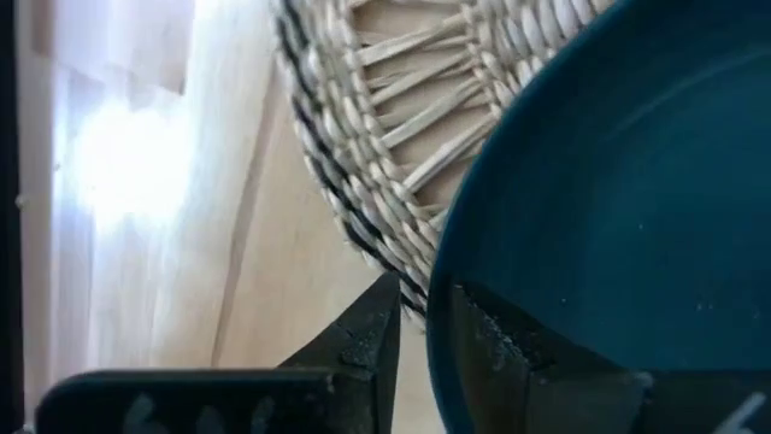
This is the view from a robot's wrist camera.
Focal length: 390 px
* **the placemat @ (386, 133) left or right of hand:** Left.
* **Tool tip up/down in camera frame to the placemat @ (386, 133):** Up.
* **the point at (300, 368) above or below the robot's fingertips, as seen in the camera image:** Below.
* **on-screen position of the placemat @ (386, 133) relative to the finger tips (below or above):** Above.
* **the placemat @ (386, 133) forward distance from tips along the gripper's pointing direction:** 41 millimeters.
